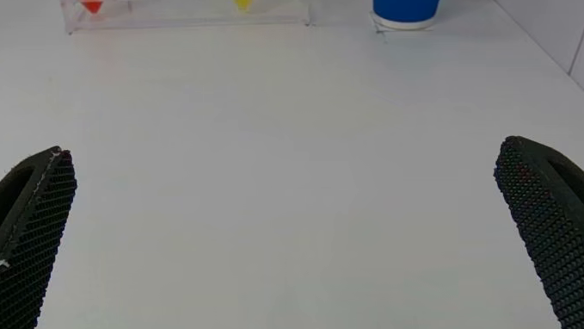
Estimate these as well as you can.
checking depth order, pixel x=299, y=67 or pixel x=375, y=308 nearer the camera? pixel x=375, y=308
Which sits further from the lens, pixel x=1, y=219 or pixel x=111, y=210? pixel x=111, y=210
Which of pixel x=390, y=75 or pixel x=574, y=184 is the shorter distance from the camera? pixel x=574, y=184
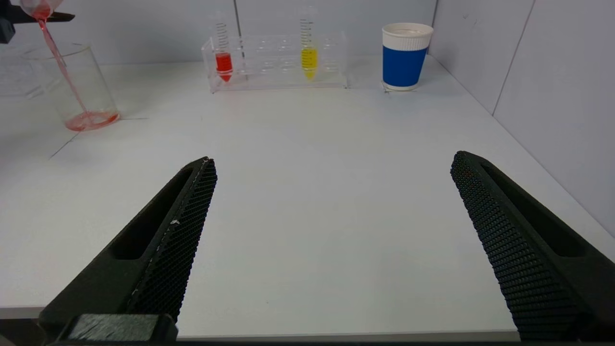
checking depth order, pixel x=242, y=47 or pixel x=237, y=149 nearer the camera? pixel x=237, y=149
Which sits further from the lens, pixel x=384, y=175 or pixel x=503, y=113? pixel x=503, y=113
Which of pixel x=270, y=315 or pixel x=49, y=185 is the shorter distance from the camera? pixel x=270, y=315
